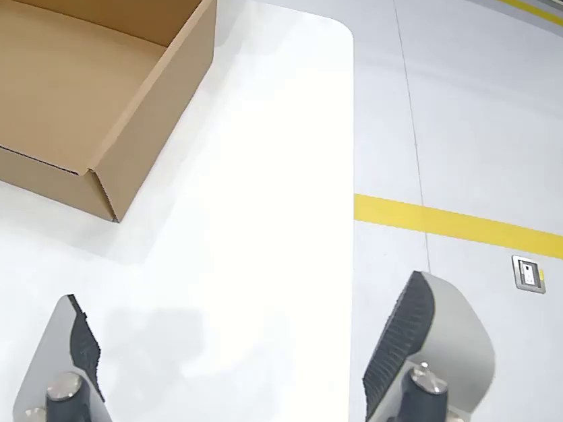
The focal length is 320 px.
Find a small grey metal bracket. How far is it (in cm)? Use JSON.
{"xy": [528, 273], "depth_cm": 101.1}
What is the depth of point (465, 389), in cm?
7.9
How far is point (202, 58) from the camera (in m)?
0.286
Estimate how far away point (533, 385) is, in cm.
89.6
